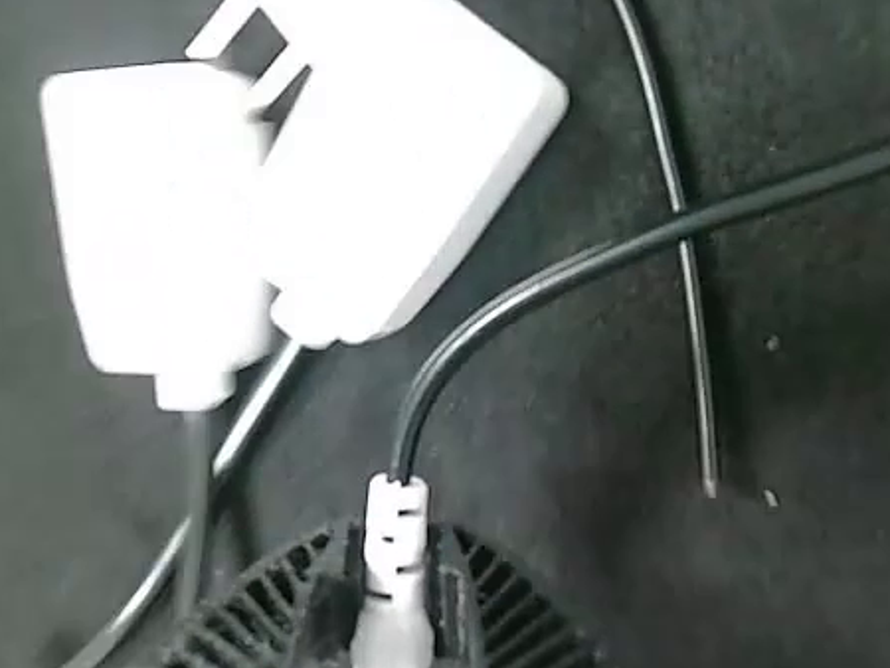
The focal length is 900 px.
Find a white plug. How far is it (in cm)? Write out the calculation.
Position in the image: (157, 147)
Opposite edges: (150, 66), (183, 411)
Apparent span = √((183 - 150)² + (411 - 66)²) = 347 px
Real span ≈ 5.9 cm
Distance from the camera = focal length · real span / apparent span = 900 · 5.9 / 347 = 15.3 cm
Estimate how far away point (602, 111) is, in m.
0.139
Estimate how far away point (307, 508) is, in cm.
17.8
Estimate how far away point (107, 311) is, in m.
0.158
